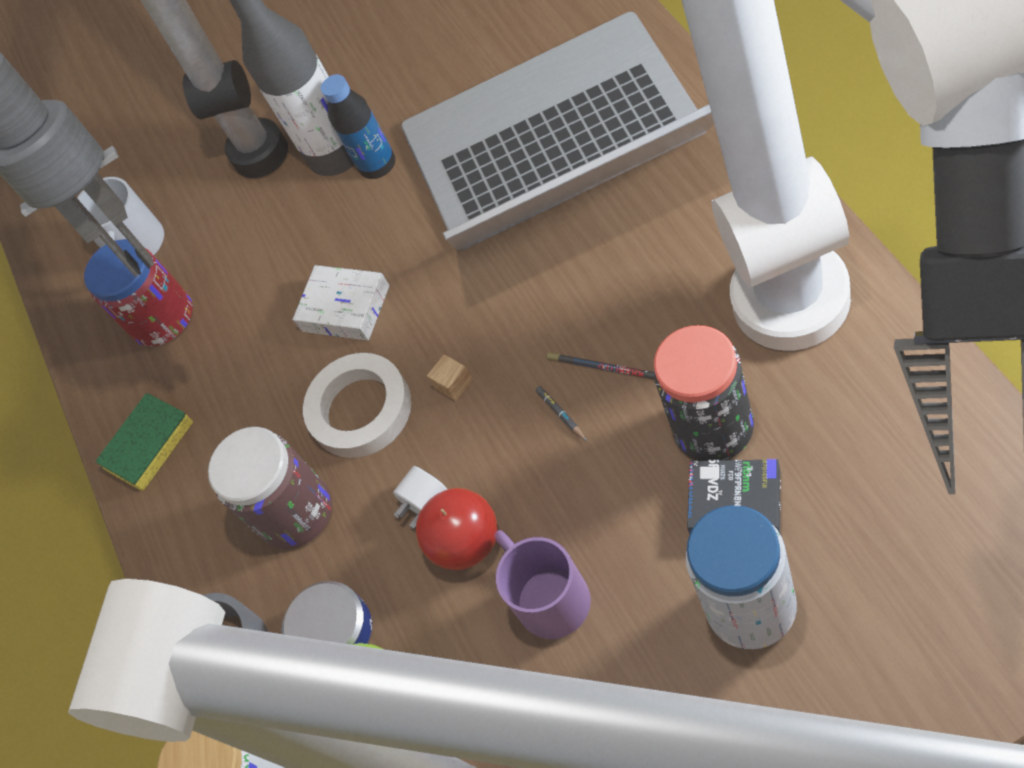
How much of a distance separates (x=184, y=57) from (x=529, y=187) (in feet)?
1.366

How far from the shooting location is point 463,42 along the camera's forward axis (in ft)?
5.445

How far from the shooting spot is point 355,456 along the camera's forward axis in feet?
4.602

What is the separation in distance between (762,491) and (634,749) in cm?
67.7

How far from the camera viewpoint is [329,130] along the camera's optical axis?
1547 mm

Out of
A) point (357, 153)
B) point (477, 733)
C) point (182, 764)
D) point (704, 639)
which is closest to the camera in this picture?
point (477, 733)

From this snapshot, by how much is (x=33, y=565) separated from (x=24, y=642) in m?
0.139

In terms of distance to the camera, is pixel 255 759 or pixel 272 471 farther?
pixel 272 471

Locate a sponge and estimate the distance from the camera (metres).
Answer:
[144,441], 1.459 metres

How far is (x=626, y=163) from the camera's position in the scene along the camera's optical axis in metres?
1.412

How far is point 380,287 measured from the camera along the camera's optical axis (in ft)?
4.868

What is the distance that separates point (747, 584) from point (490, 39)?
862 millimetres

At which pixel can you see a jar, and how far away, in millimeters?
(139, 298), 1471 millimeters

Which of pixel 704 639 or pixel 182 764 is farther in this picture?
pixel 704 639

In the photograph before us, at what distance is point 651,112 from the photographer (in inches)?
59.47

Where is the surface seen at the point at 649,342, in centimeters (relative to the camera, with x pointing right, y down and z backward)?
(14.5, -4.4, -137.9)

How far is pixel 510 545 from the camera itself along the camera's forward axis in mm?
1231

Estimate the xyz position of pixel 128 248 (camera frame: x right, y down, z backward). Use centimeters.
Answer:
(-43.3, -15.3, -148.2)

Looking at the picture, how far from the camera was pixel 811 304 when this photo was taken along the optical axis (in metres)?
1.309
